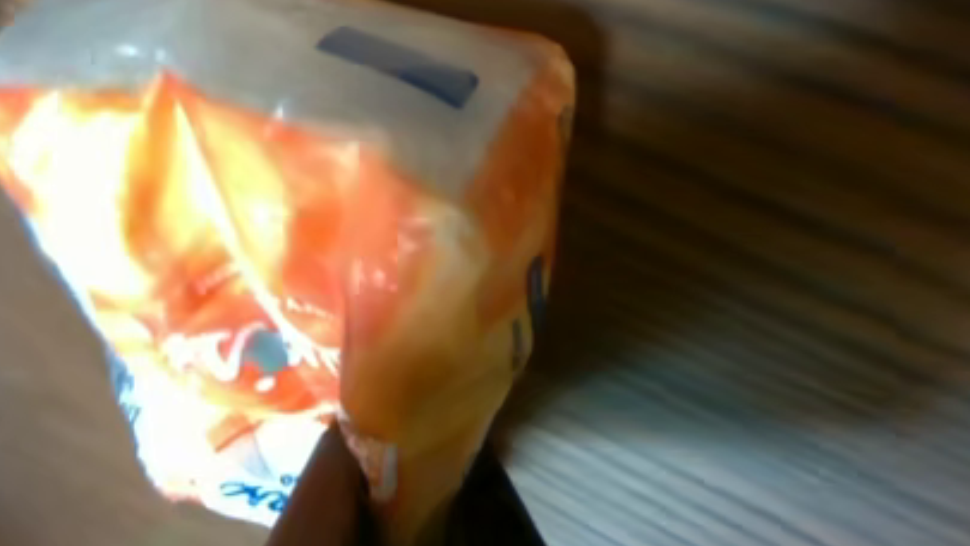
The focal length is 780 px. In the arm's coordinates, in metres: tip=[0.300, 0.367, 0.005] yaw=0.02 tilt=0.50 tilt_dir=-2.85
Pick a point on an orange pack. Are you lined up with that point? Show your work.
Orange pack: at (271, 214)
Going straight down, the gripper lands at: (471, 403)
Gap right in the picture ≈ -0.007 m
Gap up in the picture ≈ 0.044 m
Picture right, in the arm's axes = (cos(yaw), sin(yaw)) = (cos(0.02), sin(0.02)) = (1.000, 0.020)
Picture up, in the arm's axes = (-sin(yaw), cos(yaw)) = (-0.020, 1.000)
Move = gap right × picture right + gap up × picture up = -0.007 × (1.000, 0.020) + 0.044 × (-0.020, 1.000) = (-0.008, 0.044) m
New position = tip + move = (0.300, 0.367) + (-0.008, 0.044) = (0.292, 0.411) m
Length of the move = √((-0.008)² + 0.044²) = 0.045 m
Lined up (within 0.02 m)? 0.045 ≥ 0.02, so no
